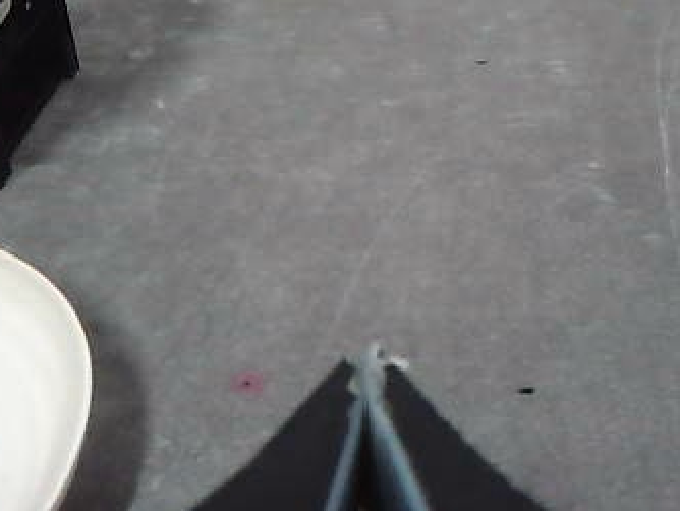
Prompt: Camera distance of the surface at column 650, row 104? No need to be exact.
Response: roughly 44 centimetres

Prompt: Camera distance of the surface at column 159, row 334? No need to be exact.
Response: roughly 32 centimetres

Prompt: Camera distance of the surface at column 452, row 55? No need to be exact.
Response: roughly 49 centimetres

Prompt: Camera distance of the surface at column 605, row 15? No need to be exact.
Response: roughly 53 centimetres

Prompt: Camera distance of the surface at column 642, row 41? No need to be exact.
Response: roughly 50 centimetres

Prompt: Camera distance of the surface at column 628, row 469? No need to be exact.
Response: roughly 27 centimetres

